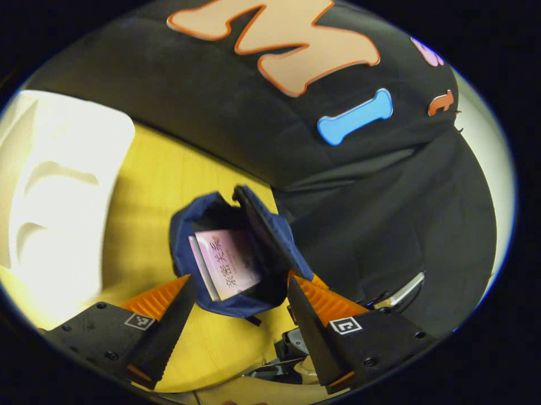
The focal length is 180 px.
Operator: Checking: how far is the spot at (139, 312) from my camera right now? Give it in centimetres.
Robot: 6.4cm
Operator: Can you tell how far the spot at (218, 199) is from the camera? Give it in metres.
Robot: 0.398m
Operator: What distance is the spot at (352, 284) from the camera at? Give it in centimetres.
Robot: 86.9cm
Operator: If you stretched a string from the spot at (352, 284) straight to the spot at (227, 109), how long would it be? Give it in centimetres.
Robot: 109.4cm
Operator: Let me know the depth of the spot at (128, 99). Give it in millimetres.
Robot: 233mm
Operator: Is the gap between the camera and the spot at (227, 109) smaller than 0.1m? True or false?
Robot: false
